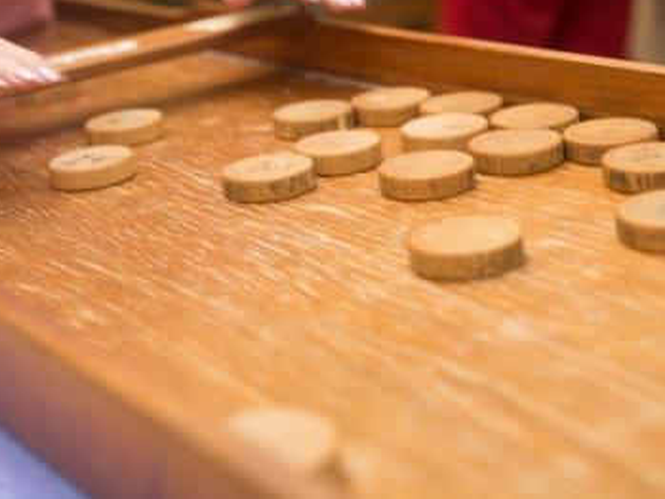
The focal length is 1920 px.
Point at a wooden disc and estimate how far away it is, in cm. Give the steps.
Location: (465, 248)
Opposite edges: (408, 252), (523, 242)
Size in pixels = √((523 - 408)² + (252 - 242)²) = 115 px
True size ≈ 5.2 cm
Depth = focal length × true size / size in pixels = 1920 × 5.2 / 115 = 86.8 cm
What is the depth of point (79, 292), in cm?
89.4
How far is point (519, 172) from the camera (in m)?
0.99
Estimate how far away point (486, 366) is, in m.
0.78
